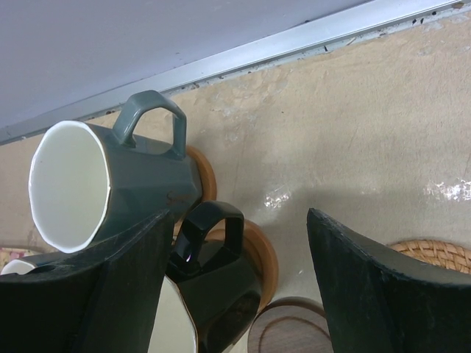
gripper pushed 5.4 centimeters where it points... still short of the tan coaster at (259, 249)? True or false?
False.
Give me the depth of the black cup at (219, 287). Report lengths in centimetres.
17.2 centimeters.
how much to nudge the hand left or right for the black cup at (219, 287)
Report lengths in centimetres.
Left by 1.1 centimeters.
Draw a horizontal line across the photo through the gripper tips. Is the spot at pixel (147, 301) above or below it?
Below.
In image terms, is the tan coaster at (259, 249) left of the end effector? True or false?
False.
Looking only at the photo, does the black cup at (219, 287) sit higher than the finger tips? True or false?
False.
